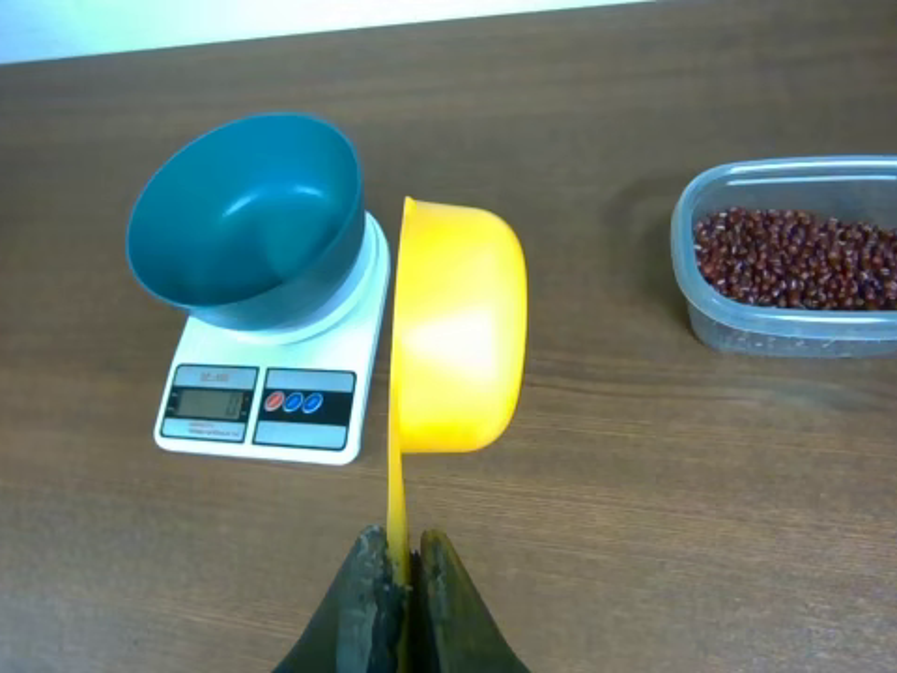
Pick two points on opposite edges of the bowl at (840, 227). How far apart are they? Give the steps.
Physical size ≈ 12.0 cm
Edge pixels: (840, 157), (840, 356)
Size in the image = 356 - 157 = 199 px
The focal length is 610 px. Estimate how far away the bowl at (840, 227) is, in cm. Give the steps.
Depth = focal length × physical size / size in the image = 610 × 12.0 / 199 = 36.8 cm
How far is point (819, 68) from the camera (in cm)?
50.2
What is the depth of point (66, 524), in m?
0.431
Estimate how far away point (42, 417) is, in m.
0.482
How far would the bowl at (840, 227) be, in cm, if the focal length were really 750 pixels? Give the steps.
Depth = focal length × physical size / size in the image = 750 × 12.0 / 199 = 45.2 cm
